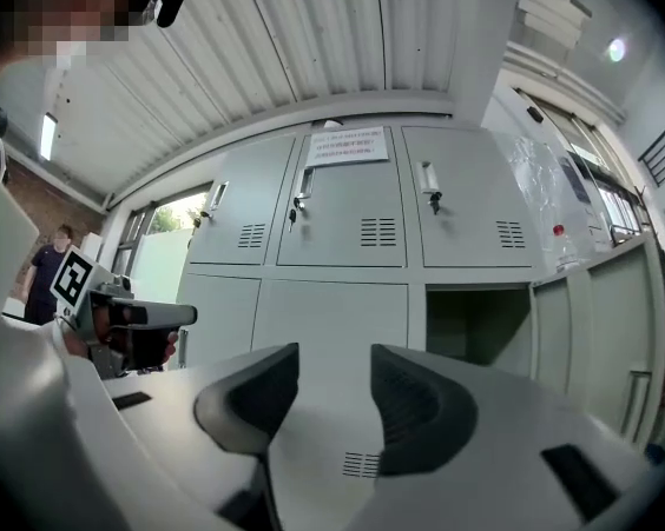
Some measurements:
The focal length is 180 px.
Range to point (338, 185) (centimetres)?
Roughly 39.2 centimetres.
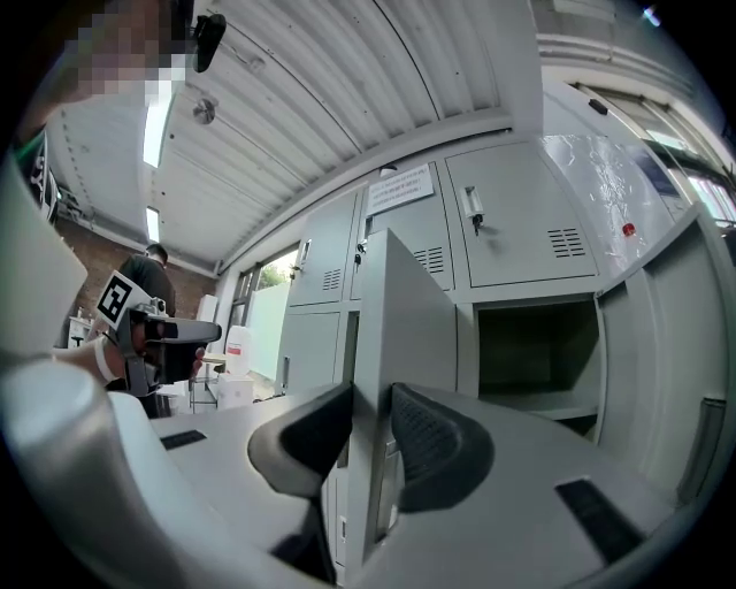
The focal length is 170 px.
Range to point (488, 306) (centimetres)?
Roughly 28.7 centimetres.
